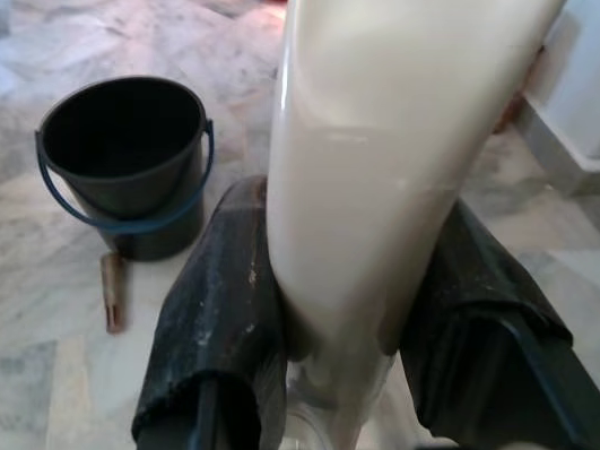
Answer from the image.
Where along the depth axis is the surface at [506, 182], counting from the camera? ~111.1 cm
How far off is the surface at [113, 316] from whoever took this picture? ~83.5 cm
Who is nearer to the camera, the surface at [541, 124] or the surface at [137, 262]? the surface at [137, 262]
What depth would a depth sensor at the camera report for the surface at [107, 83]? ~83.8 cm
